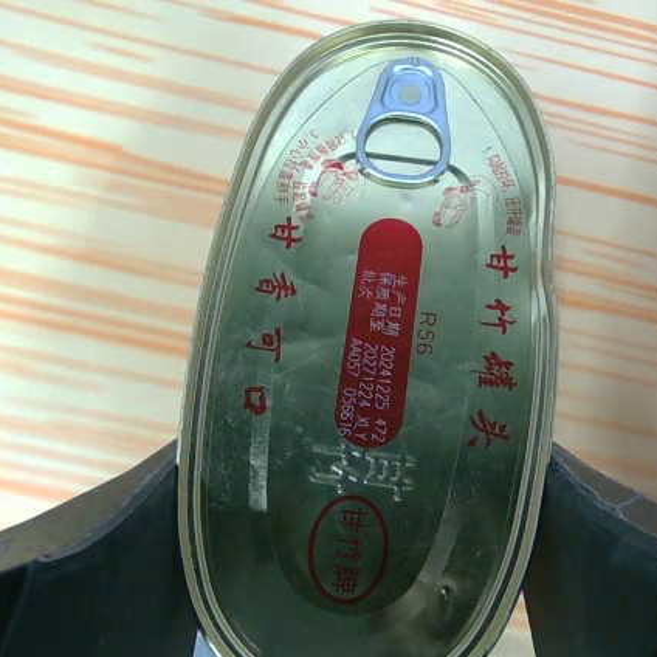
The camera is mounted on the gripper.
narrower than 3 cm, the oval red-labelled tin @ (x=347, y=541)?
Yep.
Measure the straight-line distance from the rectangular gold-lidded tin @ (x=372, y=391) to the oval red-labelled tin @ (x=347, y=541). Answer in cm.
Approximately 2.8 cm.
